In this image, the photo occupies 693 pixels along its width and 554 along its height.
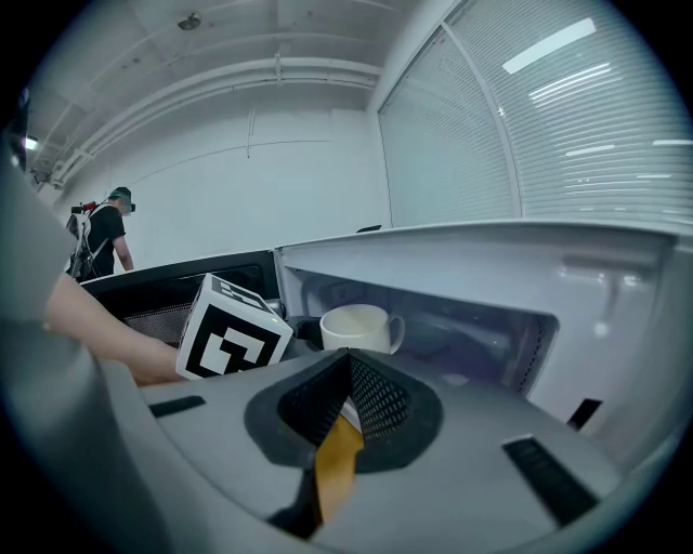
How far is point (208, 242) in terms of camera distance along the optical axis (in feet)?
4.622

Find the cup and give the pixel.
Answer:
(356, 327)

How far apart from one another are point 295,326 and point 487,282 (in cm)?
19.6

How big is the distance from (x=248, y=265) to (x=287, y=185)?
64.88 inches

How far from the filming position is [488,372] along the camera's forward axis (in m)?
0.192

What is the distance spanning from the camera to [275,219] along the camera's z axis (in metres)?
1.544

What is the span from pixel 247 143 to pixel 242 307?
218.5 cm

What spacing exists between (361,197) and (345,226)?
0.370 meters

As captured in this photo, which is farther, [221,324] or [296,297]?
[296,297]

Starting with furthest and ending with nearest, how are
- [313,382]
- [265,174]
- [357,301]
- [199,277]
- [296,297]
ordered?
[265,174] → [357,301] → [296,297] → [199,277] → [313,382]

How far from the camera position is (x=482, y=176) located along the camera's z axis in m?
0.596

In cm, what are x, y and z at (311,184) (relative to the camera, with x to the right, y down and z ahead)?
(-38.8, -93.3, 157.0)

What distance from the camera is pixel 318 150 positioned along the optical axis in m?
1.534

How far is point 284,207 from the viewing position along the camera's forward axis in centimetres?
154.7

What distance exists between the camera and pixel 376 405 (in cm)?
7.6

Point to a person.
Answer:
(104, 243)

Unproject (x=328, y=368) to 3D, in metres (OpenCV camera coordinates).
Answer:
(-0.011, 0.053, 0.083)

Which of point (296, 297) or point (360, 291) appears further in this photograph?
point (360, 291)

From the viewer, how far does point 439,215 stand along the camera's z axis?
3.128 feet
